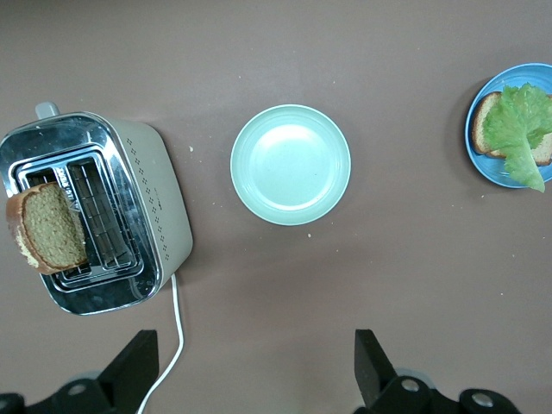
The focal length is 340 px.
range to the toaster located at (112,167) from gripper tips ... 31.7cm
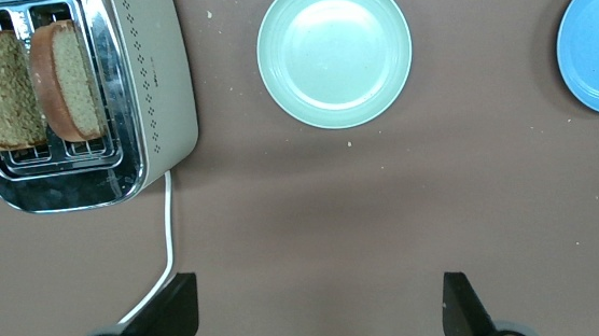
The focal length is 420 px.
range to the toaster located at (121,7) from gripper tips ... 35.0cm
